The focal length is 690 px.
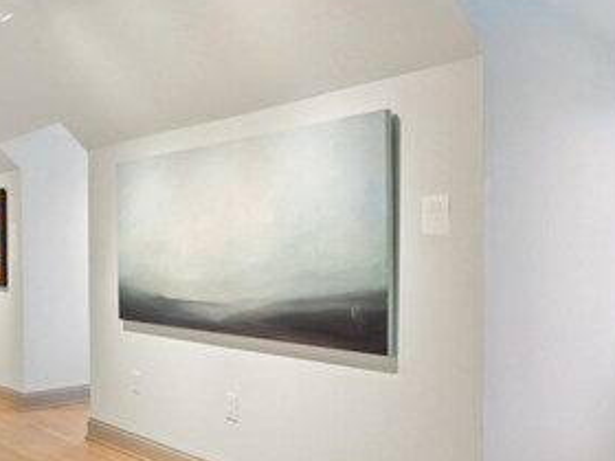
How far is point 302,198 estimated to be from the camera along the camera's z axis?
349 centimetres

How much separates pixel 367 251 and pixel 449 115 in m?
0.67

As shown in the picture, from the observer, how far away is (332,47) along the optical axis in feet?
10.4

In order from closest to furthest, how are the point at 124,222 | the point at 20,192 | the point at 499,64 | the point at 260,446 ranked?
the point at 499,64, the point at 260,446, the point at 124,222, the point at 20,192

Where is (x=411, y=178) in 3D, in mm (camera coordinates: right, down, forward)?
(427, -216, 3126)

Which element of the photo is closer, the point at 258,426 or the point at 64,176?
the point at 258,426

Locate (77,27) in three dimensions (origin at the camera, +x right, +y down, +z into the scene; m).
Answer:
(-1.28, -1.13, 3.74)

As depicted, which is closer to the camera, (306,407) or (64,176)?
(306,407)

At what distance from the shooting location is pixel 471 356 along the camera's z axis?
2.93m

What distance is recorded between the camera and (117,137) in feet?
15.2

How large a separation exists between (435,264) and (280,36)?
1.24 m

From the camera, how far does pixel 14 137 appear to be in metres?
5.49

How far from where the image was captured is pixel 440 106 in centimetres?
304

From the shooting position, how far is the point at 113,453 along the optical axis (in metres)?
4.62

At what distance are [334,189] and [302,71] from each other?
1.93 ft

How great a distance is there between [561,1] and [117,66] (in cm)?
227

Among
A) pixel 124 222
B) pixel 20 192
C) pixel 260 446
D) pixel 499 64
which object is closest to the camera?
pixel 499 64

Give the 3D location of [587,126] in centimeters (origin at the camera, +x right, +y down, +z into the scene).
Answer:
(133, -50, 371)

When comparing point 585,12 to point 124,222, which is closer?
point 585,12

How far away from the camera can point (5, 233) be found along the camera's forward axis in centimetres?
620

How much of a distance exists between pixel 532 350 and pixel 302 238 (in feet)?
3.75

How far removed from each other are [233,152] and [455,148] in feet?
4.33

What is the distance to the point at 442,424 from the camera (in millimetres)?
2992
